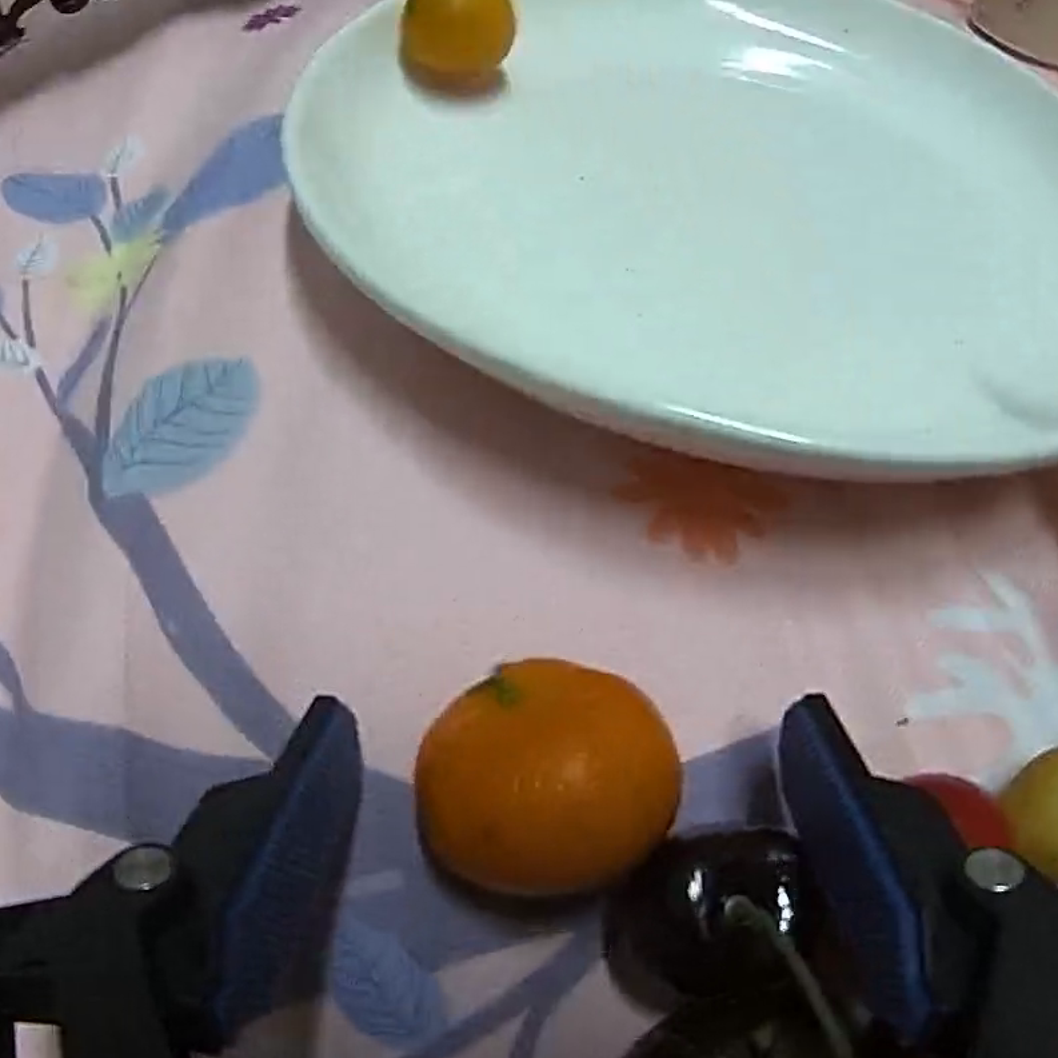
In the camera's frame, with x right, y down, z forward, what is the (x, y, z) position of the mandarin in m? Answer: (-0.002, 0.037, 0.102)
